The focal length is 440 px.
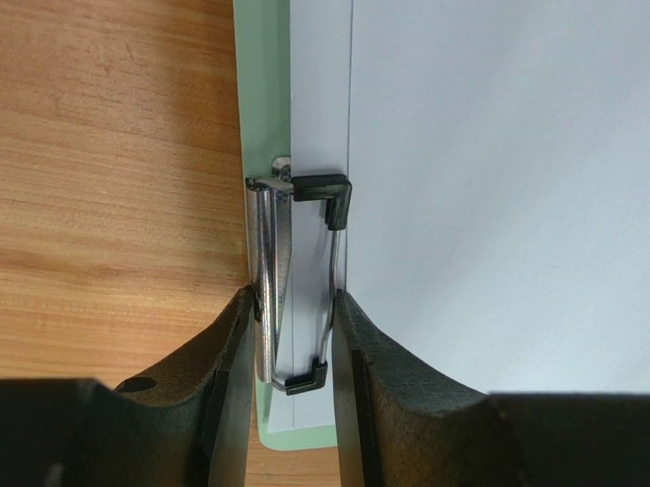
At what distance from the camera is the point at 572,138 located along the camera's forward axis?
13.8 centimetres

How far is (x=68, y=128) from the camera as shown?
0.109 m

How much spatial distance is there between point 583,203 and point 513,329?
0.060 meters

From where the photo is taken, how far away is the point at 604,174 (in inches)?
5.87

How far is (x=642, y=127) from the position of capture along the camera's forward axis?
0.140 meters

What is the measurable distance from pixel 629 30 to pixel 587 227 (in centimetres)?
6.7

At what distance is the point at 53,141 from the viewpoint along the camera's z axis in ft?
0.361

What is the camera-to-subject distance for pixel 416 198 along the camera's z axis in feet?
0.462

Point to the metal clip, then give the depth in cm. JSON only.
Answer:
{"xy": [270, 243], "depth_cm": 13.0}

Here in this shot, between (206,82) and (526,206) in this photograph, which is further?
(526,206)

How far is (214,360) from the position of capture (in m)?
0.085

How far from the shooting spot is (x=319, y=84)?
114 mm

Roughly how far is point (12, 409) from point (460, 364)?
0.186m

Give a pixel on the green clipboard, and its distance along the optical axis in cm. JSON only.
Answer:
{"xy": [260, 81], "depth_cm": 11.2}

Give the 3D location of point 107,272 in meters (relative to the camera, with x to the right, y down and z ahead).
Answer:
(-0.071, 0.010, 0.138)

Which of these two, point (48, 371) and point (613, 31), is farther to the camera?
point (48, 371)

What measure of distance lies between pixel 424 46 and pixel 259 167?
0.053 metres

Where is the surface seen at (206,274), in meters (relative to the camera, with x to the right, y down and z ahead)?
(-0.040, 0.011, 0.147)
